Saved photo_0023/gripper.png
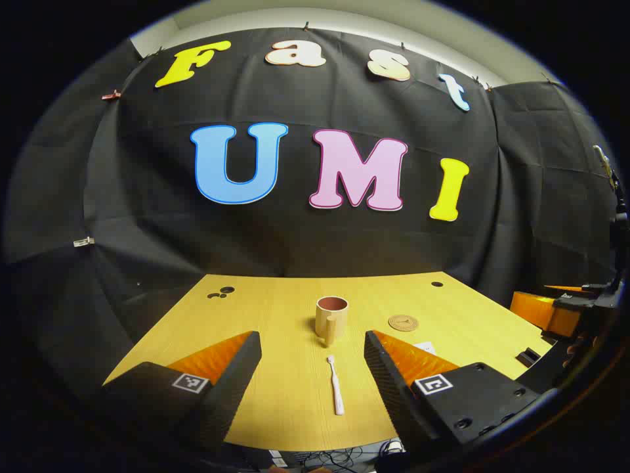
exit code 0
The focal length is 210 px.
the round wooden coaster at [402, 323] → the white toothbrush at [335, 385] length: 12 inches
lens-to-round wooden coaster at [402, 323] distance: 20 inches
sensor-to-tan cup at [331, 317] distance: 16 inches
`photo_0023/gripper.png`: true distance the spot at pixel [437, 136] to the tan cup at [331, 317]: 32 inches
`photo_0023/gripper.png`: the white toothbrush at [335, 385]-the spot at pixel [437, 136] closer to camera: The white toothbrush at [335, 385]
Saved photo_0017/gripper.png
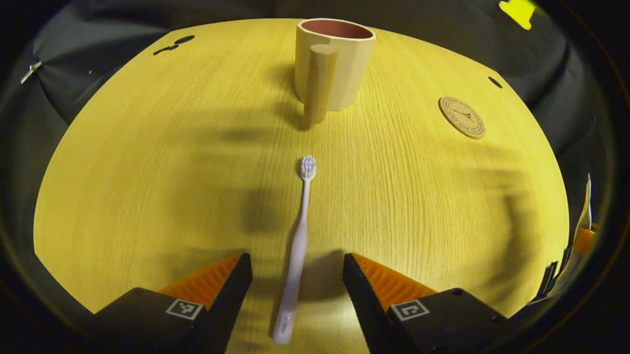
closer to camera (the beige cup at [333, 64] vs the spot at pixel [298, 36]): The beige cup at [333, 64]
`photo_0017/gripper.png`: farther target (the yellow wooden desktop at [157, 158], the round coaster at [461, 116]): The round coaster
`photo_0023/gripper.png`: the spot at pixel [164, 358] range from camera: 11 inches
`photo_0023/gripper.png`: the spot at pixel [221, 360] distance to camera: 4 inches
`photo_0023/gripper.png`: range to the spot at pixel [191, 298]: 22 inches
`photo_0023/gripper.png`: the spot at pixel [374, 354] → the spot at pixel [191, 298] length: 25 inches
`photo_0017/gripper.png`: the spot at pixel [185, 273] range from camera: 5 inches
